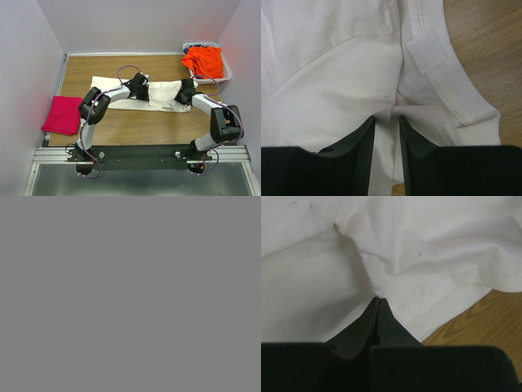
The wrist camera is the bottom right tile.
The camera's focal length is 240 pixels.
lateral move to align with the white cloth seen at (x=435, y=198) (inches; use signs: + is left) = -1.5
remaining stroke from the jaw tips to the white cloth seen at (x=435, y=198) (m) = 0.056
